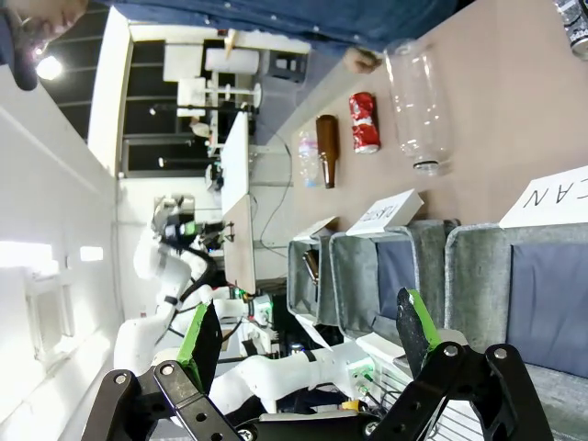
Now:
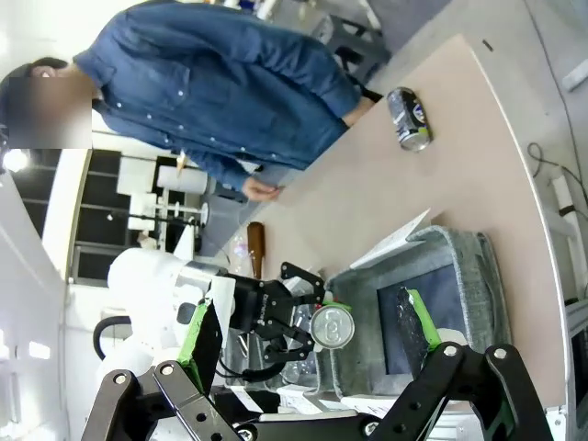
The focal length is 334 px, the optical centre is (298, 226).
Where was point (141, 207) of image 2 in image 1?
[189, 93]
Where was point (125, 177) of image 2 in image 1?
[171, 65]
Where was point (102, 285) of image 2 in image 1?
[154, 175]
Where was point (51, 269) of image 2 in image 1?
[99, 169]
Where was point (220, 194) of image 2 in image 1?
[273, 74]
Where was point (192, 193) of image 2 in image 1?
[243, 74]
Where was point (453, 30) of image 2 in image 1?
out of view
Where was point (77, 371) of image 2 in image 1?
[132, 266]
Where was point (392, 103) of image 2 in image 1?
out of view
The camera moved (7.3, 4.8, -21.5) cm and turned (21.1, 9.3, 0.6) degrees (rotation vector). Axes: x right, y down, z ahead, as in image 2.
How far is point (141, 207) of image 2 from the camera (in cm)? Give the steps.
Same point in image 1: (189, 93)
Lens distortion: too large to triangulate
Depth by eye ≈ 518.3 cm
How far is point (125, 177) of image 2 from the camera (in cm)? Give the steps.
Same point in image 1: (171, 65)
Lens distortion: too large to triangulate
Depth by eye ≈ 625.6 cm
